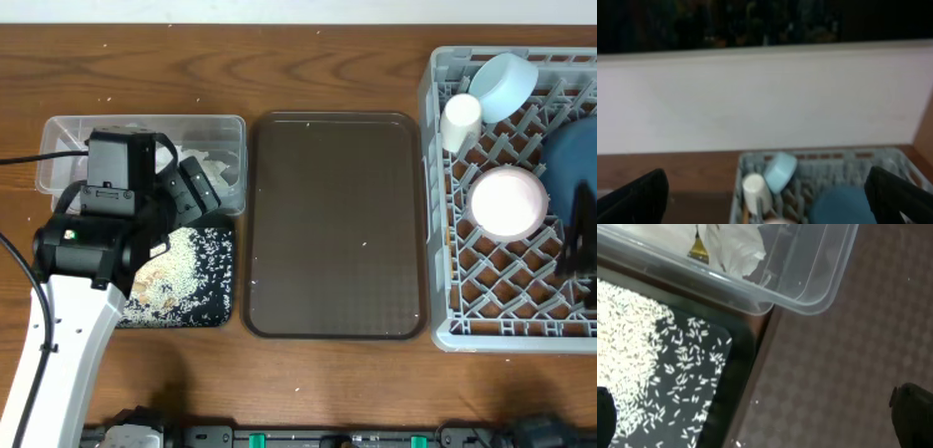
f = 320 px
Which way must you shift to be aligned with the small yellow-green wrapper seen at (701, 248): left or right? Reply in plain English. With the gripper as reference, the small yellow-green wrapper seen at (701, 248) sits to the left.
Fingertips to the black tray seen at (732, 357), what's the distance? Reply in plain English. The black tray seen at (732, 357) sits 20.7 cm from the gripper's fingertips.
How far must the jaws travel forward to reach the level of the small yellow-green wrapper seen at (701, 248)? Reply in plain English. Along the gripper's pointing direction, the small yellow-green wrapper seen at (701, 248) lies ahead of the fingertips by 16.6 cm.
